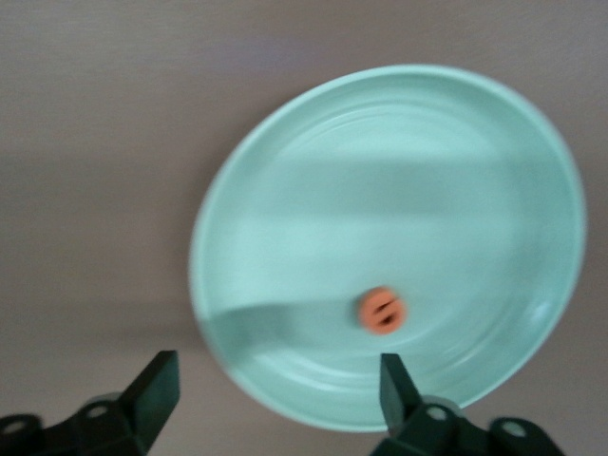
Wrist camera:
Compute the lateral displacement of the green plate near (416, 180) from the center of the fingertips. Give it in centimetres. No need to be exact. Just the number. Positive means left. -7
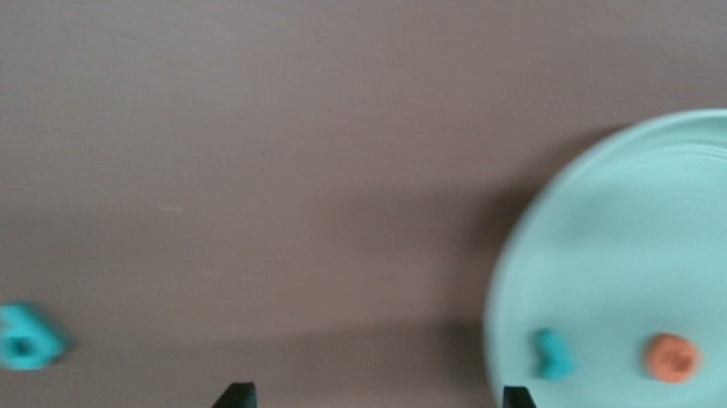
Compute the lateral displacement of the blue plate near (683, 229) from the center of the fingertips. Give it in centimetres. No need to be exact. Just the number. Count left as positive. -15
